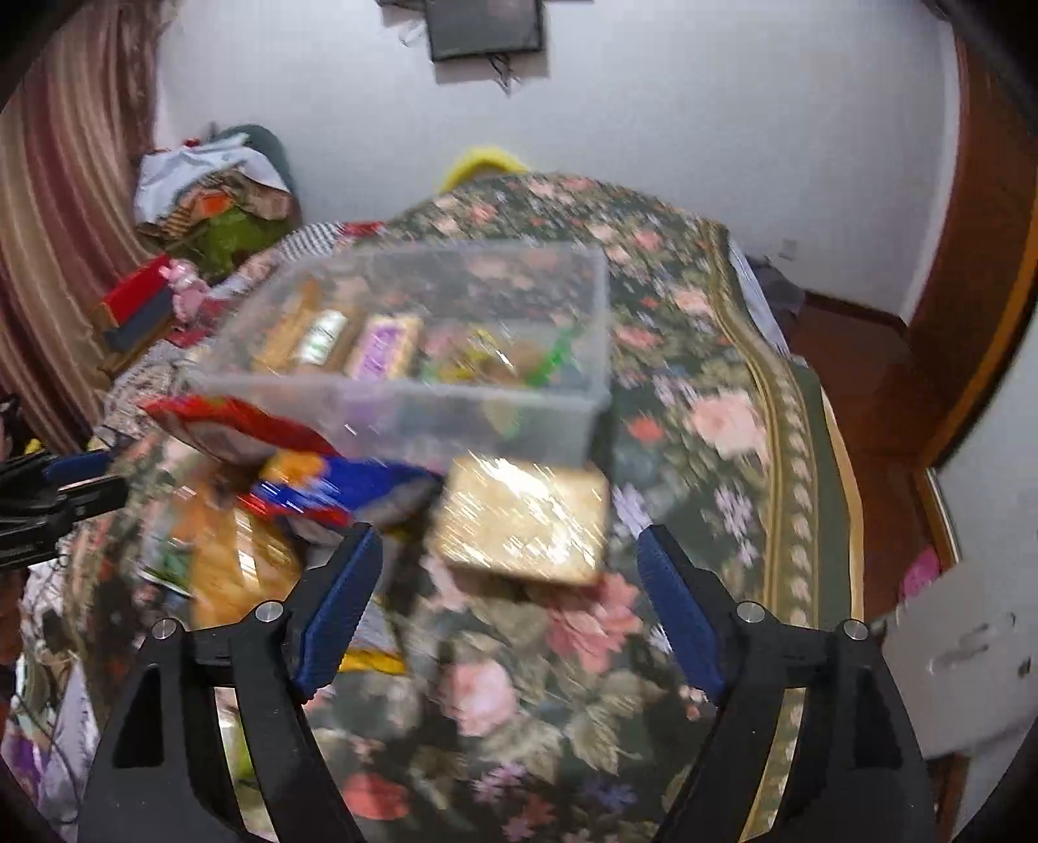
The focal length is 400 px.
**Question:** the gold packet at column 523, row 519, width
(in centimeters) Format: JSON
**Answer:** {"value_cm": 7.4}

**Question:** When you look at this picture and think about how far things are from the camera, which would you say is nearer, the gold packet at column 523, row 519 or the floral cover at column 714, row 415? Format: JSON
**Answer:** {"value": "gold packet"}

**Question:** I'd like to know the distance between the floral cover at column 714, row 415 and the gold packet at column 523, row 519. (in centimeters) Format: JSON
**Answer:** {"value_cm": 14.1}

